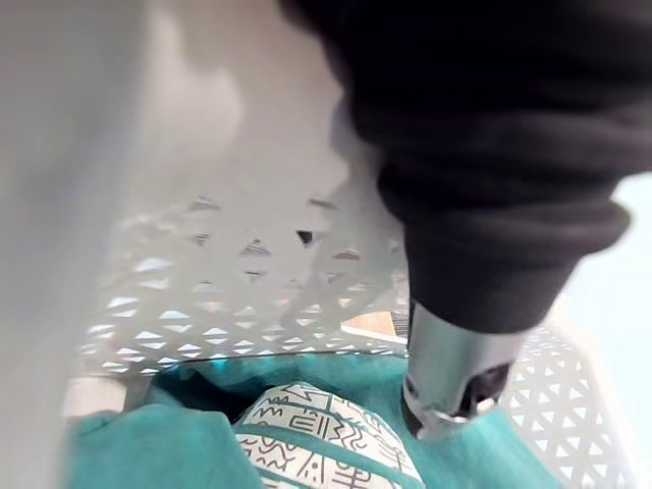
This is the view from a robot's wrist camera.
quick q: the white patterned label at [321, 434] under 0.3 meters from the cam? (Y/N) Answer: Y
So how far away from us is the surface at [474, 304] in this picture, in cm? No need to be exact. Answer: Approx. 7 centimeters
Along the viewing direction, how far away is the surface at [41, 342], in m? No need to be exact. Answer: Approx. 0.11 meters
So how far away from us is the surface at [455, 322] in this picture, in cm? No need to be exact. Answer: Approx. 8 centimeters
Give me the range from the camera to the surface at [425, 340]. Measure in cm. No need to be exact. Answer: Approx. 9 centimeters
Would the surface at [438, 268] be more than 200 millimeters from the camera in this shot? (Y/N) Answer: N
